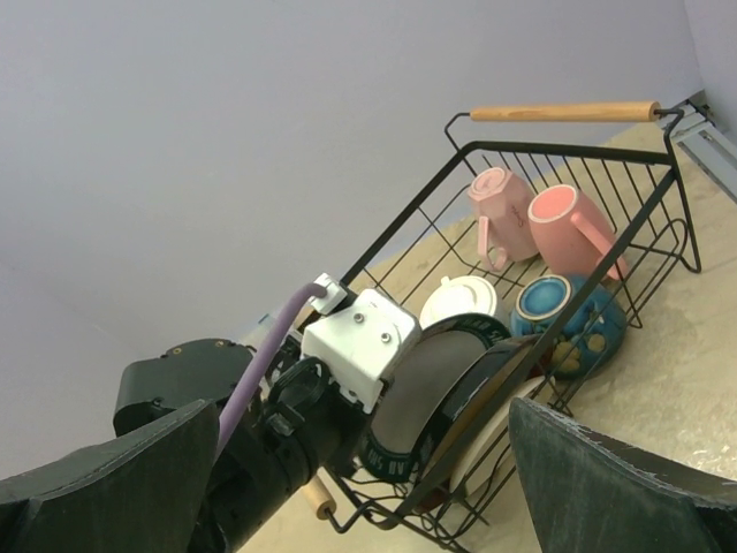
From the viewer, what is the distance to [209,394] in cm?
23.7

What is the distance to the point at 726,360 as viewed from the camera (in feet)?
1.52

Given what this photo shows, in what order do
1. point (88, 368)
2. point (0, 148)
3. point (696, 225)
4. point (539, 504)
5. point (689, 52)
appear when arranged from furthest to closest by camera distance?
point (88, 368) > point (0, 148) > point (689, 52) > point (696, 225) > point (539, 504)

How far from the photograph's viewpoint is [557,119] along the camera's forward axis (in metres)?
0.54

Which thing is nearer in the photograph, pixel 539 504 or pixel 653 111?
pixel 539 504

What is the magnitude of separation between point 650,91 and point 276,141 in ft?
1.85

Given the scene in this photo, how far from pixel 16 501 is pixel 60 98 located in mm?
865

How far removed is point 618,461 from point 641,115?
1.512ft

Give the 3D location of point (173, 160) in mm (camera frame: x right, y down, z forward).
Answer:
(-322, -190, 821)

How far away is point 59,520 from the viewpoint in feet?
0.23

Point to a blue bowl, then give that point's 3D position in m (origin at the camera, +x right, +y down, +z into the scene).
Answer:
(594, 326), at (0.224, 0.050, 0.492)

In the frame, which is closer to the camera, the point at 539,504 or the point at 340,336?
the point at 539,504

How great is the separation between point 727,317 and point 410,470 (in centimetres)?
35.3

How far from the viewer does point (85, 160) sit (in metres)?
0.83

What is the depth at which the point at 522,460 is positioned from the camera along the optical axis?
13.2cm

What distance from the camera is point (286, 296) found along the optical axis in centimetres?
101.1

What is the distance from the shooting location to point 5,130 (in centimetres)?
79.4

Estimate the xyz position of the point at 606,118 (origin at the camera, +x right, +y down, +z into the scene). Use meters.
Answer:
(0.233, -0.155, 0.489)
